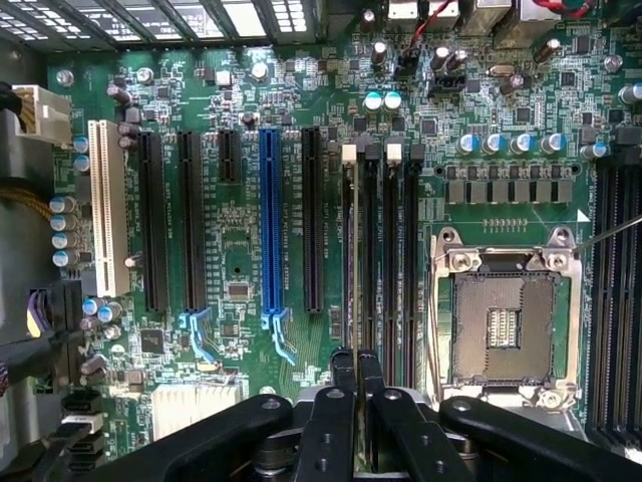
is the empty processor socket at (503, 321) thinner than 100mm across
(yes/no)
Yes.
what depth is the ram at (353, 261) at
(Unit: millimetres)
Roughly 197mm.
